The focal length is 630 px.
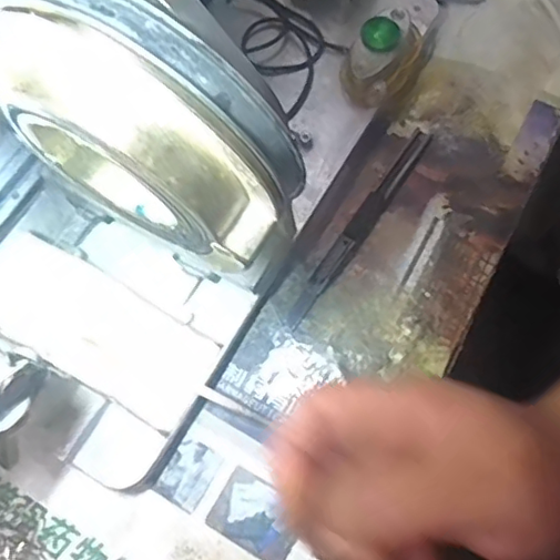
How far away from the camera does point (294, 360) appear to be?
0.354 metres

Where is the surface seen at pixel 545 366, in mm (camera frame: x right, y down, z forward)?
(206, 67, 476)

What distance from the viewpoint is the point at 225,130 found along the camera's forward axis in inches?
7.76

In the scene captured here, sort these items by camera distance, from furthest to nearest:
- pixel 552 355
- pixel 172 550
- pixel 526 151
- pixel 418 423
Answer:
pixel 552 355
pixel 526 151
pixel 172 550
pixel 418 423

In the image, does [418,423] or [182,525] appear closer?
[418,423]

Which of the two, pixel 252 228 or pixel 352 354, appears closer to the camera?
pixel 252 228

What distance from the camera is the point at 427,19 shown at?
39.6 centimetres

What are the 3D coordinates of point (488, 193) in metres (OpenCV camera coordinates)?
(0.128, -0.053, 0.371)

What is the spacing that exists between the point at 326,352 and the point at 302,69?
17.7 cm

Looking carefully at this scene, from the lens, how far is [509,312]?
487mm

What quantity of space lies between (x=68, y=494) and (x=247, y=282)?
5.63 inches

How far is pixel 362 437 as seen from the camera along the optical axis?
221 millimetres

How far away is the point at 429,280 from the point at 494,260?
0.040 metres

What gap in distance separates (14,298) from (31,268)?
18 millimetres

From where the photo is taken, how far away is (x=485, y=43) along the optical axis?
0.398m

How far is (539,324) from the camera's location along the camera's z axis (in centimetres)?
47.6

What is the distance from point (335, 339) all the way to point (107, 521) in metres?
0.147

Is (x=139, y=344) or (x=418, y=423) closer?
(x=418, y=423)

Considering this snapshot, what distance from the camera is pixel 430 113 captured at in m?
0.394

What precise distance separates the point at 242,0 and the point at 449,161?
17.3 cm

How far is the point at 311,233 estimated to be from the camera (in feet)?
1.244

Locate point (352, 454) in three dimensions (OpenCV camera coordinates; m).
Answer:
(0.025, 0.059, 0.220)

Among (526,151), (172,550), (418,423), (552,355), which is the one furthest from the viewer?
(552,355)
